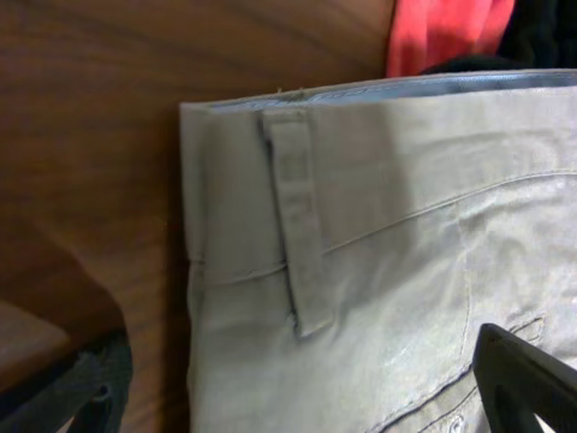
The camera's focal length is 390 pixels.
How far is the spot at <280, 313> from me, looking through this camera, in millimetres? Depth: 91 mm.
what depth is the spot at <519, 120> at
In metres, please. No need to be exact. Somewhere near 0.13 m.
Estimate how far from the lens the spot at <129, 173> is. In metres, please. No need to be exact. Somewhere near 0.09 m.
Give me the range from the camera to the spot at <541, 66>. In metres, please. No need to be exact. 0.17 m or so.
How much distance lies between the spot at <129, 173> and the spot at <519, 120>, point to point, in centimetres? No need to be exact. Just about 13 cm.
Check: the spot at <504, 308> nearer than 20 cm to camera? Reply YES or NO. YES.
